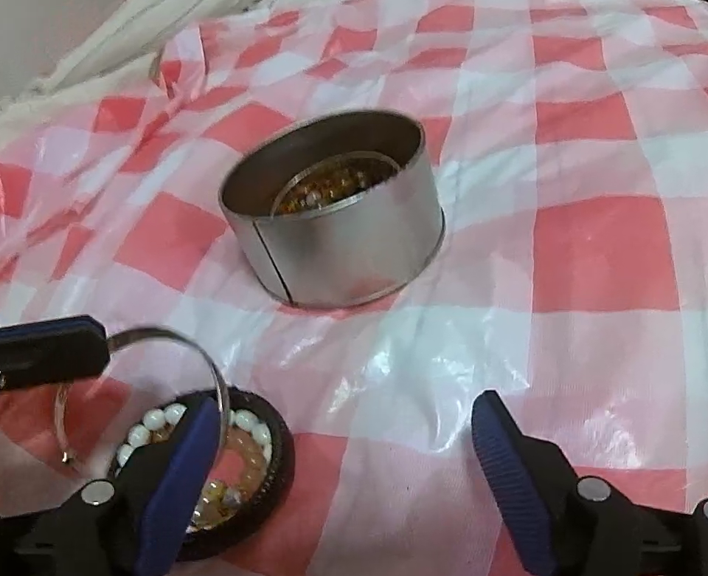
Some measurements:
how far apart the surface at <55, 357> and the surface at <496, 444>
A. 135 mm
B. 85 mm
A. 135 mm
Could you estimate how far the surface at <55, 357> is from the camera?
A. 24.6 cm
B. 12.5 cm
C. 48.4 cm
B. 12.5 cm
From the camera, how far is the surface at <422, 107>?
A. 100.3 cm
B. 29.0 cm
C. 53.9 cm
B. 29.0 cm
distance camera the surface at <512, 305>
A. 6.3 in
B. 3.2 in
A. 6.3 in
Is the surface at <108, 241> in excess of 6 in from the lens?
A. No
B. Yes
B. Yes
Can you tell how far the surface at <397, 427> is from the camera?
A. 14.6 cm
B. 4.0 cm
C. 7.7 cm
A. 14.6 cm
